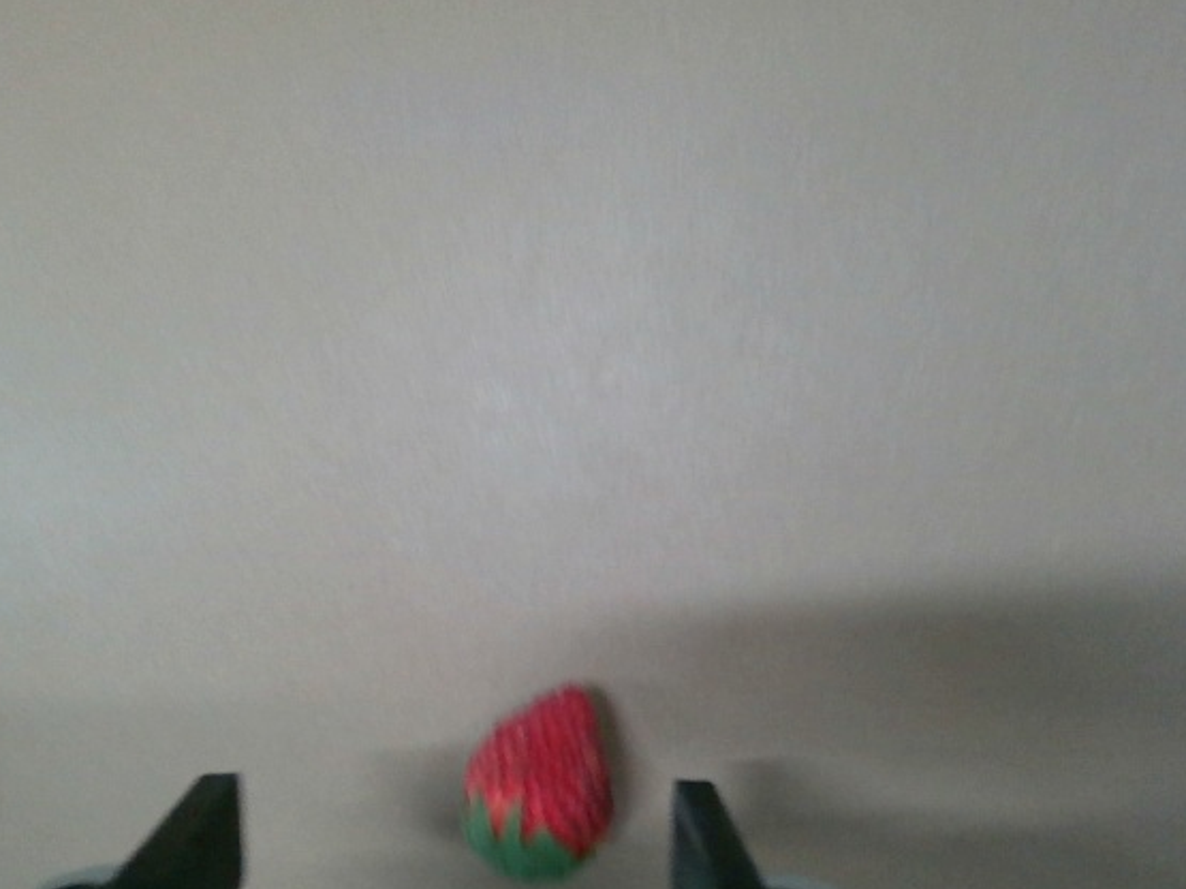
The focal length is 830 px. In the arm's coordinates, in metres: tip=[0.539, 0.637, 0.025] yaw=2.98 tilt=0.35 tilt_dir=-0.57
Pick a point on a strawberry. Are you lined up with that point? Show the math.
Strawberry: pixel (539, 787)
Going straight down, the gripper lands at: (487, 783)
Error right in the picture: about 0.011 m
Error up in the picture: about 0.000 m
Picture right, in the arm's axes = (cos(yaw), sin(yaw)) = (cos(2.98), sin(2.98)) = (-0.987, 0.161)
Picture up, in the arm's axes = (-sin(yaw), cos(yaw)) = (-0.161, -0.987)
Move = error right * picture right + error up * picture up = 0.011 * (-0.987, 0.161) + 0.000 * (-0.161, -0.987) = (-0.011, 0.002) m
Target = tip + move = (0.539, 0.637) + (-0.011, 0.002) = (0.528, 0.639) m
Distance to move = sqrt((-0.011)^2 + 0.002^2) = 0.011 m
Lined up (within 0.02 m)? 0.011 < 0.02, so yes
